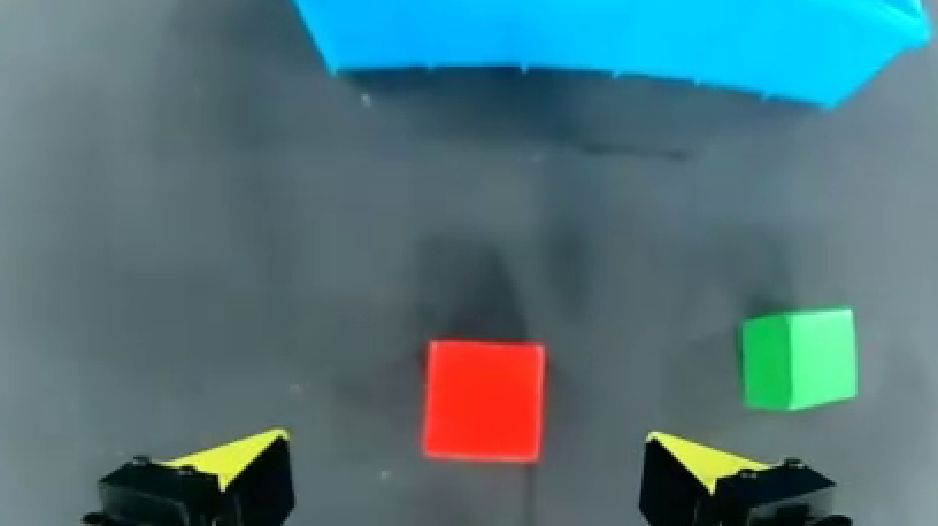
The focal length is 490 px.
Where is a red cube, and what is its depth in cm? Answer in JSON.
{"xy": [483, 387], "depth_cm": 11.9}
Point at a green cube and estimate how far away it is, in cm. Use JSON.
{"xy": [801, 354], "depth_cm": 12.0}
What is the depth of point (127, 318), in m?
0.148
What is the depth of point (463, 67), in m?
0.170
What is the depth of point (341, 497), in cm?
13.8
